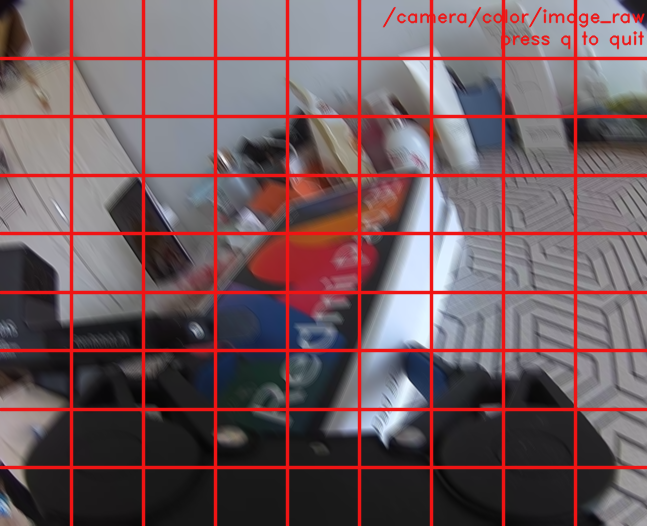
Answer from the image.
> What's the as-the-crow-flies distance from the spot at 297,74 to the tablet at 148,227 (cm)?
Roughly 45.1 centimeters
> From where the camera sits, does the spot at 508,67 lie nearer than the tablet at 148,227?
Yep
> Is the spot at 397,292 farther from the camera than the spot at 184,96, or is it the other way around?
The spot at 184,96
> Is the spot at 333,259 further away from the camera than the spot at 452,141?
Nope
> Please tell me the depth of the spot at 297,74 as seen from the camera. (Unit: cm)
Roughly 52.5 centimeters
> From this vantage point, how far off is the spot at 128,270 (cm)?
Roughly 94.5 centimeters
